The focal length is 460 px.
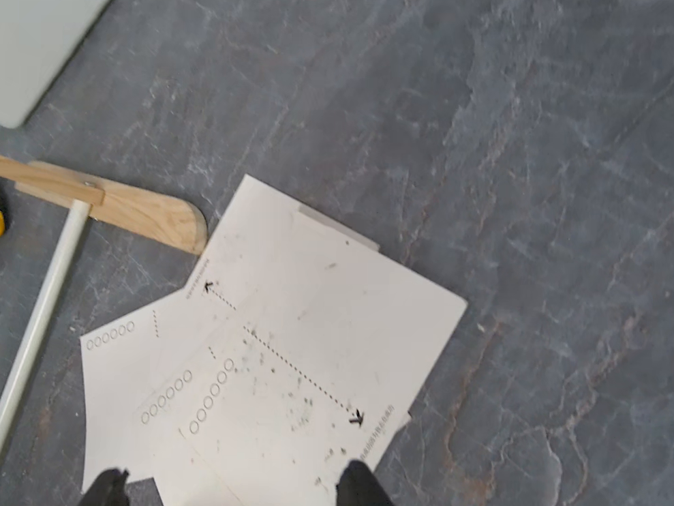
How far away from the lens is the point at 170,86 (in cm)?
34.0

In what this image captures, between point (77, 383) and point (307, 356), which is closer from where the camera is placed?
point (307, 356)

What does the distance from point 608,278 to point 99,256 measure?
0.309 metres

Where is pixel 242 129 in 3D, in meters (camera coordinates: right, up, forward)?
(-0.066, 0.078, 0.304)

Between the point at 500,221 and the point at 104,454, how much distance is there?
0.267m

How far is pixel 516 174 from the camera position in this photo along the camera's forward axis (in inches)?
9.52

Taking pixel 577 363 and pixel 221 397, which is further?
pixel 221 397

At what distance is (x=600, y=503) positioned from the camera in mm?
203

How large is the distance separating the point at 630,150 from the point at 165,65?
0.302m

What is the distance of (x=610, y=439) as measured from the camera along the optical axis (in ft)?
0.681

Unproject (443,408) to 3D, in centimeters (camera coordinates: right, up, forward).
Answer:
(4.5, -6.6, 22.7)

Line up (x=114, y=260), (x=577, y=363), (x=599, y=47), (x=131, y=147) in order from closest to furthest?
(x=577, y=363) < (x=599, y=47) < (x=114, y=260) < (x=131, y=147)

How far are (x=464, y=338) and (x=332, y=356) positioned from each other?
0.063 meters

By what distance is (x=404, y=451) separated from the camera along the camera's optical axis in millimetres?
227

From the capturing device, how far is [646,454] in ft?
0.667

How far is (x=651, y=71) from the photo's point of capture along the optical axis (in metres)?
0.235

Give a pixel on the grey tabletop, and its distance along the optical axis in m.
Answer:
(610,204), 0.227 m

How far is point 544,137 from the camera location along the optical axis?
0.795 feet
